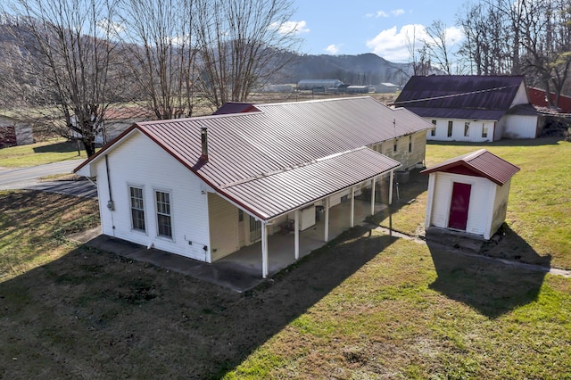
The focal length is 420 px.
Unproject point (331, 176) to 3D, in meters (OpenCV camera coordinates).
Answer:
(1.67, -0.50, 15.07)

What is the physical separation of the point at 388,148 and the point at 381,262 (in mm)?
11207

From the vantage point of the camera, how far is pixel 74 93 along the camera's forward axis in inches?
965

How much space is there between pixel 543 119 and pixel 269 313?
3911 centimetres

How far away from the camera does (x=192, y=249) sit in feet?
44.0

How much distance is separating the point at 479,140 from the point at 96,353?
122 feet

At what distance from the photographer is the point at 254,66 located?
35656mm

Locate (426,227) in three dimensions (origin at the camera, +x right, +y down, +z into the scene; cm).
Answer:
(548, 144, 1612)

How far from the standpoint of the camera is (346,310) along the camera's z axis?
33.9ft

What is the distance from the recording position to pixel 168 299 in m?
11.1

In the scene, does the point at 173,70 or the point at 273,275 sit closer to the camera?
the point at 273,275

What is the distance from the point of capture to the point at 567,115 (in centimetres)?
3884

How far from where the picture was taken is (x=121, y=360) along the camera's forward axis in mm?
8609

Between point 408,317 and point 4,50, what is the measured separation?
87.4 feet

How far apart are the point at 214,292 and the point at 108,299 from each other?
9.27 ft

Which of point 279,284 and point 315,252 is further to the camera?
point 315,252

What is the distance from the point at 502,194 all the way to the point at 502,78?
1209 inches

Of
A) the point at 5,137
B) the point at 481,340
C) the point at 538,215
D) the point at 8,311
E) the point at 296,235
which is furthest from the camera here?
the point at 5,137

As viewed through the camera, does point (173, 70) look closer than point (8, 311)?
No

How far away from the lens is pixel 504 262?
13.2 m

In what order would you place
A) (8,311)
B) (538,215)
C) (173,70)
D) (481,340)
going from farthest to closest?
(173,70) → (538,215) → (8,311) → (481,340)

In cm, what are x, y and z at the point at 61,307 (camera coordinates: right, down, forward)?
(-583, 305, 1080)

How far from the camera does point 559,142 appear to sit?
34406mm
